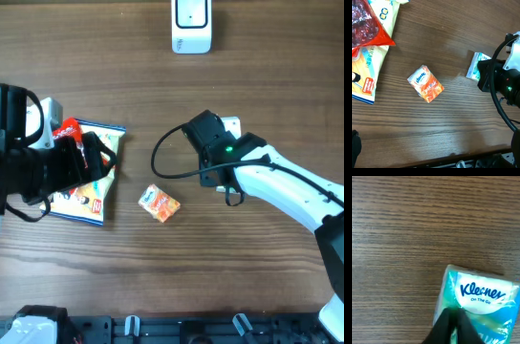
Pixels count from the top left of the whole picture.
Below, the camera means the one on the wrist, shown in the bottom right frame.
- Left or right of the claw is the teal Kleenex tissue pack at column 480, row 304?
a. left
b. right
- b. right
